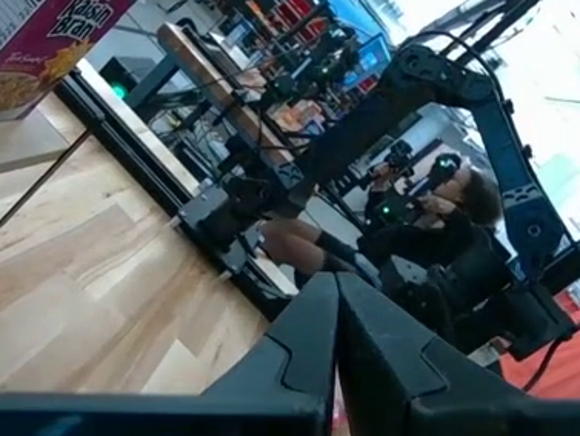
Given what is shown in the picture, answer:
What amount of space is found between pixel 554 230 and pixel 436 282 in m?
0.144

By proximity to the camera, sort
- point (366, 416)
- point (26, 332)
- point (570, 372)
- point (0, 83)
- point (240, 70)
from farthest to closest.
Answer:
point (570, 372) → point (240, 70) → point (26, 332) → point (0, 83) → point (366, 416)

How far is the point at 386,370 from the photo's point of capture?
68mm

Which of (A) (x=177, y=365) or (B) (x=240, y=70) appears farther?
(B) (x=240, y=70)

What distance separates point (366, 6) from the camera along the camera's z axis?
470.1cm

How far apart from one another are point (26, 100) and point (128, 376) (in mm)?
269

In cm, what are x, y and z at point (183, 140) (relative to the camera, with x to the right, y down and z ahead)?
(-61.3, -44.4, 288.2)

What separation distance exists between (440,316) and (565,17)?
4.832 metres

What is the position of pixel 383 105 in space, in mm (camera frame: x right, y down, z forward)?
(125, -149, 659)

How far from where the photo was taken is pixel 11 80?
26.7 cm

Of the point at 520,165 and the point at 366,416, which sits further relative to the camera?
the point at 520,165

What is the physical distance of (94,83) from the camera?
0.822m

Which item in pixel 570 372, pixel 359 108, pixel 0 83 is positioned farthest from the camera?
pixel 570 372

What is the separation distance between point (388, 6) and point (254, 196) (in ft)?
14.752

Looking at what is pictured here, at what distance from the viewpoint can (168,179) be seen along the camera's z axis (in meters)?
0.787

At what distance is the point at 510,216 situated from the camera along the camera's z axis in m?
0.576

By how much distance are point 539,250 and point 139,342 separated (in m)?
0.447

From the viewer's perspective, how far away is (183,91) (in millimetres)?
2212

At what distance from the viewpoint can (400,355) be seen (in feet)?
0.226

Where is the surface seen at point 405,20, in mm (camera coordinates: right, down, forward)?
(1082, -1846, 4628)

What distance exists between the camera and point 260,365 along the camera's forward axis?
0.065 metres

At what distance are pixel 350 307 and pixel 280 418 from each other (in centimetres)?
5.3

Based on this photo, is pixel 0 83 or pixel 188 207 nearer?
pixel 0 83
